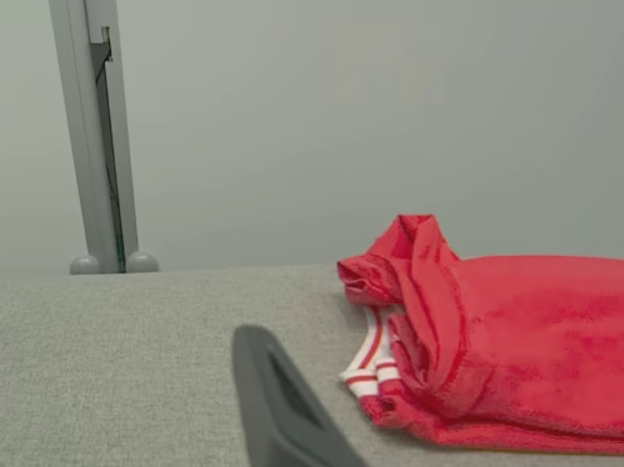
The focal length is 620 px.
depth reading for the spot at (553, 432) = 294 mm.
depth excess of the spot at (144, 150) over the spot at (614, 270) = 278 mm.
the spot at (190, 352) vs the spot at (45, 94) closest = The spot at (190, 352).
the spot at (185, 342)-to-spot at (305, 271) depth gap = 119 mm.
